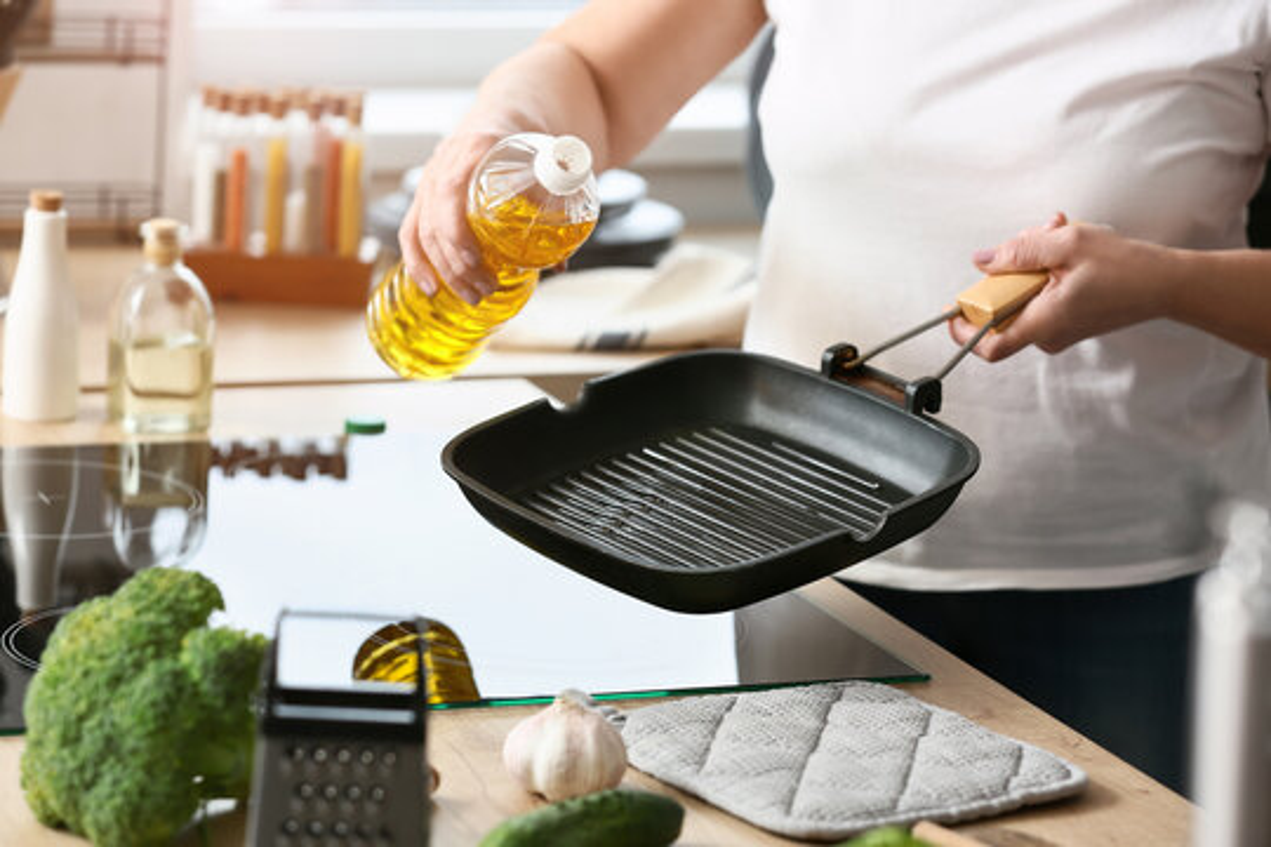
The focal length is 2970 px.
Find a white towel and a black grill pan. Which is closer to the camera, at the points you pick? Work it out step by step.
White towel: pixel (639, 307), depth ≈ 232.8 cm
Black grill pan: pixel (716, 474), depth ≈ 169.3 cm
Comparison: 169.3 < 232.8
Answer: black grill pan
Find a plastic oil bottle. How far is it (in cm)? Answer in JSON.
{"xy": [511, 245], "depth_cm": 172.5}
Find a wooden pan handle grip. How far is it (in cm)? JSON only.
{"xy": [999, 295], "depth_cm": 163.2}
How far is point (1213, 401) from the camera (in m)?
1.826
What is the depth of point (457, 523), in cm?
176.5
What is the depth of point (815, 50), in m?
1.822
